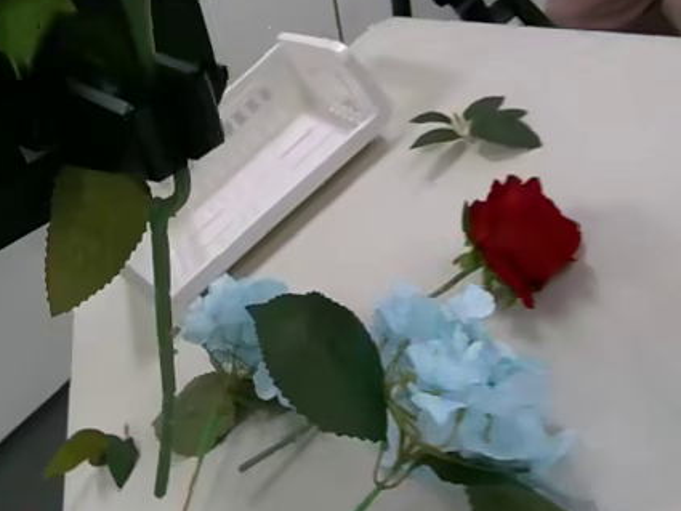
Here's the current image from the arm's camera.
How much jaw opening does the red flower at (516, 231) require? 6 cm
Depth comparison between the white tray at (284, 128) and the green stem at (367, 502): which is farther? The white tray
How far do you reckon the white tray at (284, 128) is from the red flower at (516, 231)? 59 cm
